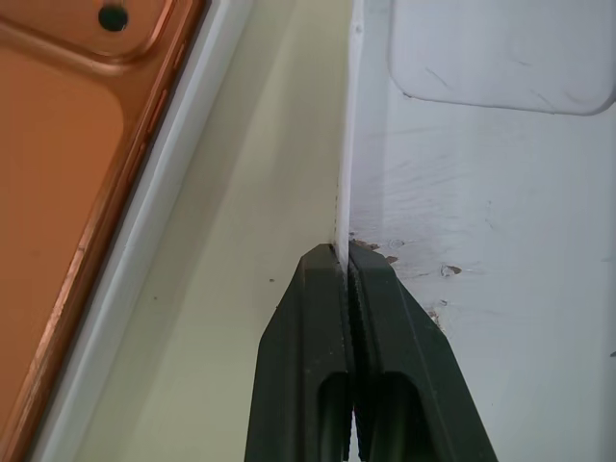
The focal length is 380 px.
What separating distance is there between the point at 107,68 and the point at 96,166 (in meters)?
0.024

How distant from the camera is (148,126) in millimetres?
93

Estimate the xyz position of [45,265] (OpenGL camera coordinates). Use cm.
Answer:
(-6.0, -0.8, -8.8)

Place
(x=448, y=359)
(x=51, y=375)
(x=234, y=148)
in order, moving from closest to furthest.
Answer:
1. (x=448, y=359)
2. (x=51, y=375)
3. (x=234, y=148)

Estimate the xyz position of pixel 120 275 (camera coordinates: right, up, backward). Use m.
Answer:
(-0.045, -0.011, -0.094)

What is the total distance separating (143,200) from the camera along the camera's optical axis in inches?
3.69

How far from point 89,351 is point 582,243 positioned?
0.138 metres

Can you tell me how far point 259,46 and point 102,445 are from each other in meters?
0.127

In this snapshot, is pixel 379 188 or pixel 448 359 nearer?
pixel 448 359

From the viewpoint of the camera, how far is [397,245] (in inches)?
4.22

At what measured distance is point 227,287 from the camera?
11.4 centimetres

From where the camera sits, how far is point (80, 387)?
91 mm

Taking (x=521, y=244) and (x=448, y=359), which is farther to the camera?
(x=521, y=244)

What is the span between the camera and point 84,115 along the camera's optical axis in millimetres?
91

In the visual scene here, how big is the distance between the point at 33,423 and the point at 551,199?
0.485 feet

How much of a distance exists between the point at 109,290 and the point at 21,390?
2.8cm

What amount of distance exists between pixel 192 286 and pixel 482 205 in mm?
89

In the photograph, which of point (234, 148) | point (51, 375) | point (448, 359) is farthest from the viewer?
point (234, 148)

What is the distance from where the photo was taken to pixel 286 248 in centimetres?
11.4

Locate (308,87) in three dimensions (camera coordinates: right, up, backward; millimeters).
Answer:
(2, 44, -117)

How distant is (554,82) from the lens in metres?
0.114

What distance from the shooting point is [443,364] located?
0.061 metres
